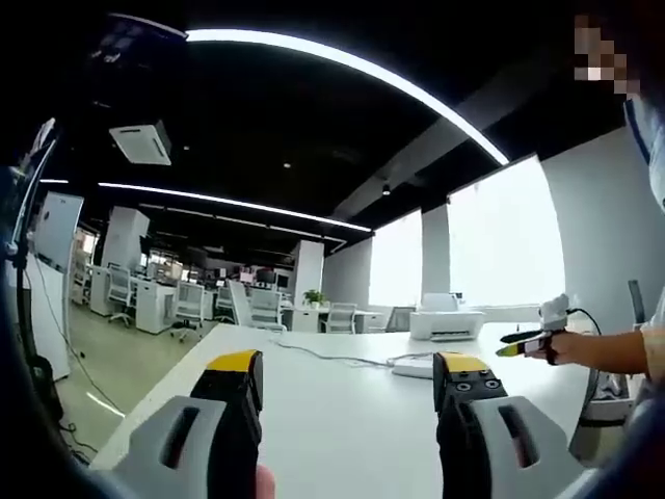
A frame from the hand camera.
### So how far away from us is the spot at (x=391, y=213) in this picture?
In camera coordinates, the spot at (x=391, y=213) has a depth of 14.5 ft.

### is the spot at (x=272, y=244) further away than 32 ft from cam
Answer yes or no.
no

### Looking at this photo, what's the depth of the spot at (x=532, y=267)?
The estimated depth of the spot at (x=532, y=267) from the camera is 6.0 ft.

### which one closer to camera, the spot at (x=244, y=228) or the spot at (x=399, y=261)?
Between the spot at (x=244, y=228) and the spot at (x=399, y=261), the one closer to the camera is the spot at (x=399, y=261).

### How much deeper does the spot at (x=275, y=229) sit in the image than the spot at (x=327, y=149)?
Subtracting the depth of the spot at (x=327, y=149) from that of the spot at (x=275, y=229) gives 8.7 ft.

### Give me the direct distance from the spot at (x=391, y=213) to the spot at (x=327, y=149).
The estimated distance from the spot at (x=327, y=149) to the spot at (x=391, y=213) is 7.2 ft.

